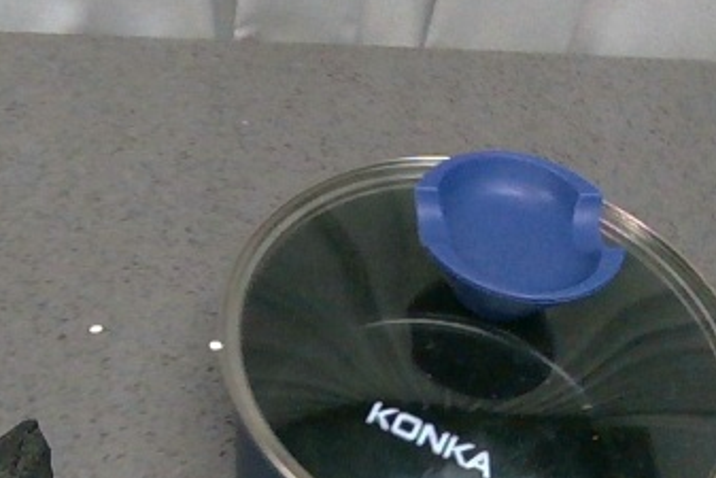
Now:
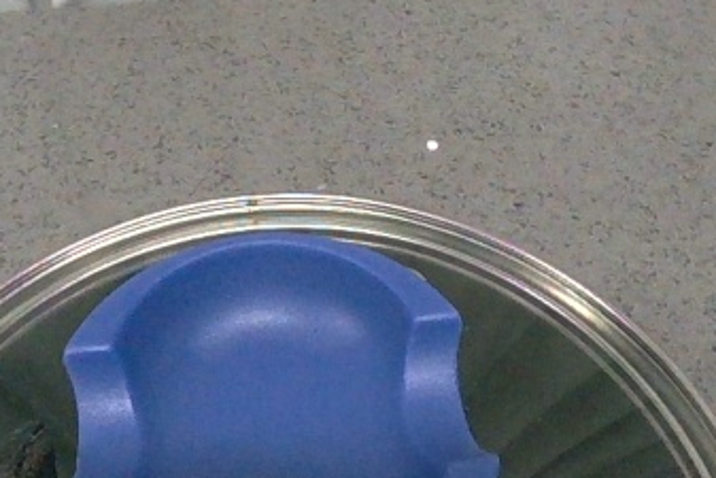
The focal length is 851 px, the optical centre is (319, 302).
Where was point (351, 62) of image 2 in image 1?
[458, 102]
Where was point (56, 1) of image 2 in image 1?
[237, 35]
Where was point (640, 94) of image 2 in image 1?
[669, 147]
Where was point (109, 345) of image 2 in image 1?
[442, 184]
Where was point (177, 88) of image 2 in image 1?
[332, 106]
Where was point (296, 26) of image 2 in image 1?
[417, 73]
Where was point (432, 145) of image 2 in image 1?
hidden
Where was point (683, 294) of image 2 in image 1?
hidden
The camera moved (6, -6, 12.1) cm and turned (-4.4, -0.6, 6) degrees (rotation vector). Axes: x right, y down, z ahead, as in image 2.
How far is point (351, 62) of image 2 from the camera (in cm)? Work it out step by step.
Match in image 1: (458, 102)
Lens distortion: small
Corrected for the turn = (458, 102) rotated by (4.4, 0.6, -6) degrees = (445, 17)
Parallax in x = 445 - 351 = 94 px
Pixels from centre = 445 - 319 = 126 px
Depth = (focal length * move right - pixels from centre * move ahead) / parallax = (851 * 6 - 126 * 12.1) / 94 = (5106 - 1524.6) / 94 = 3581.4 / 94 = 38.1 cm
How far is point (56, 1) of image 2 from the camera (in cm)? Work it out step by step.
Match in image 1: (237, 35)
Lens distortion: small
Corrected for the turn = (237, 35) rotated by (4.4, 0.6, -6) degrees = (212, -28)
Parallax in x = 212 - 56 = 156 px
Pixels from centre = 212 - 319 = -107 px
Depth = (focal length * move right - pixels from centre * move ahead) / parallax = (851 * 6 - (-107) * 12.1) / 156 = (5106 - (-1294.7)) / 156 = 6400.7 / 156 = 41.0 cm
